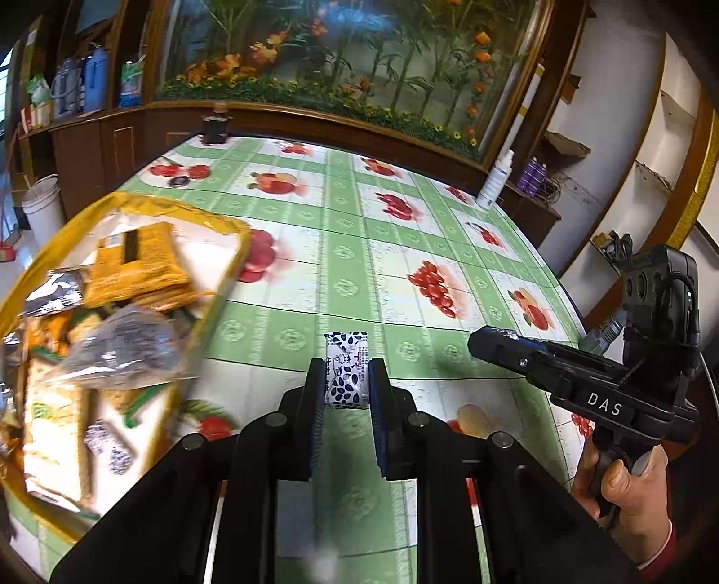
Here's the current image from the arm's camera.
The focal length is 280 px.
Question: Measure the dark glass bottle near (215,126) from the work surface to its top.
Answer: It's 0.082 m tall.

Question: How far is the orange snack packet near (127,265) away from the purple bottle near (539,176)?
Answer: About 1.707 m, straight-line.

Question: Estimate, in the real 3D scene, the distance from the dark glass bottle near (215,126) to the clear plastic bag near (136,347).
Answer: About 0.542 m, straight-line.

